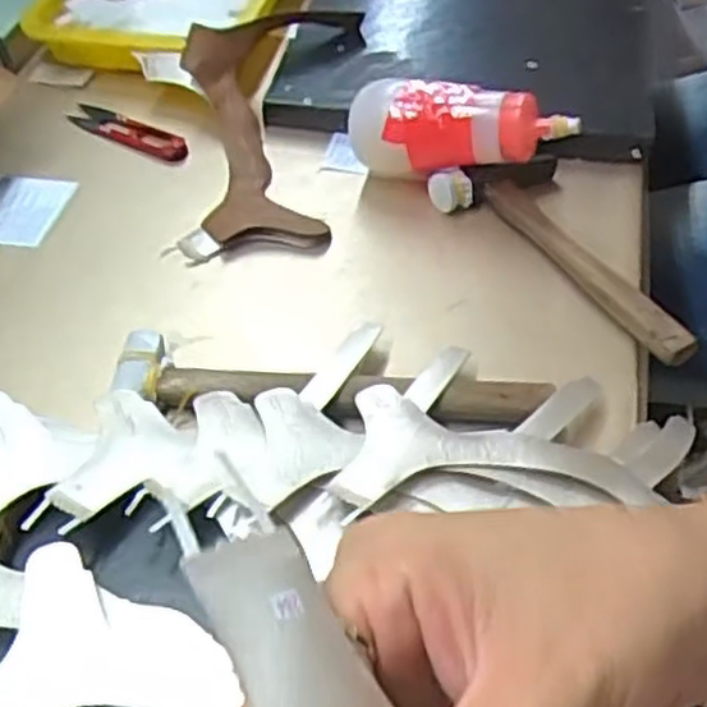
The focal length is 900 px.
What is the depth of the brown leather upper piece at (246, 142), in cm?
67.4
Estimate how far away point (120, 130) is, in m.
0.700
